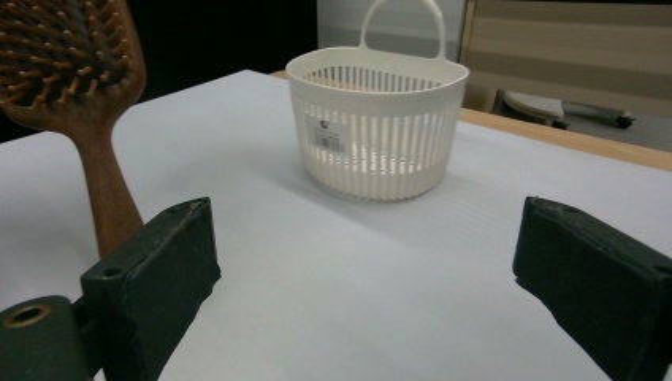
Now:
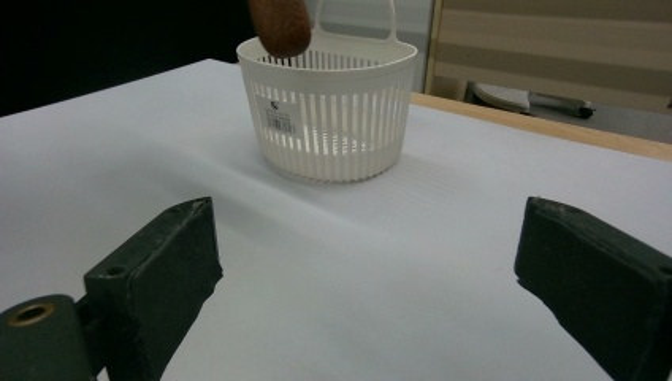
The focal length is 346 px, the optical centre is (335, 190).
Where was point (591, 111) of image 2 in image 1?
[631, 121]
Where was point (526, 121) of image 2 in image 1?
[570, 137]
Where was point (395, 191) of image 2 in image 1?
[440, 211]
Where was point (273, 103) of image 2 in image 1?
[322, 123]
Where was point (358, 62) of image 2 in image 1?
[407, 82]
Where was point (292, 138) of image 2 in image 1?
[340, 157]
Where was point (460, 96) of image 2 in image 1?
[489, 104]
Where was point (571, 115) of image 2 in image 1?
[607, 124]
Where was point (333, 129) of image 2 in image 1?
[382, 149]
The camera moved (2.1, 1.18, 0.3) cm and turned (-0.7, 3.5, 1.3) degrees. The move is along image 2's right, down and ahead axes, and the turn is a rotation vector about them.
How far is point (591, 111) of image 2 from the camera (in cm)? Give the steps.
Same point in image 1: (631, 121)
Lens distortion: small
Without the rotation = (631, 121) rotated by (0.7, -3.5, -1.3) degrees = (595, 114)
Shift in x = 595 - 591 = 4 px, too small to triangulate
Depth by eye ≈ 182.9 cm
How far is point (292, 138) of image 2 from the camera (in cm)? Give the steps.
Same point in image 1: (340, 157)
Lens distortion: small
Without the rotation = (340, 157) rotated by (0.7, -3.5, -1.3) degrees = (318, 153)
Shift in x = 318 - 292 = 26 px
Pixels from centre = 318 - 335 = -17 px
Depth = (focal length * move right - pixels from centre * move ahead) / shift = (346 * 2.1 - (-17) * 0.3) / 26 = (726.6 - (-5.1)) / 26 = 731.7 / 26 = 28.1 cm
